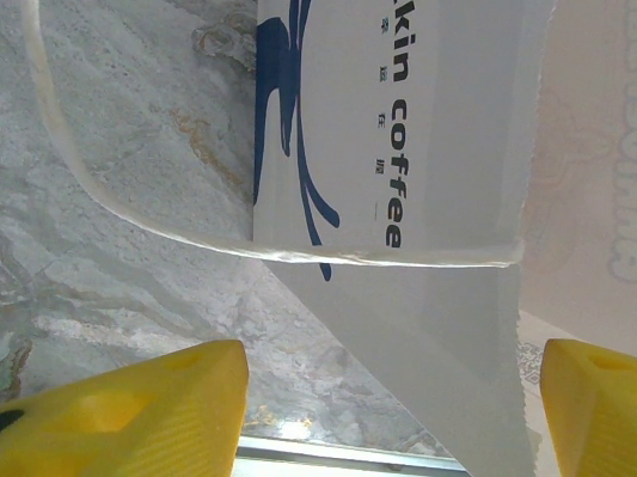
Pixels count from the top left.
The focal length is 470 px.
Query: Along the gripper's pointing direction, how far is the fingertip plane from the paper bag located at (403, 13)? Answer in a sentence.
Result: Depth-wise, along the approach, the paper bag located at (403, 13) lies in front of the fingers by 8.9 centimeters.
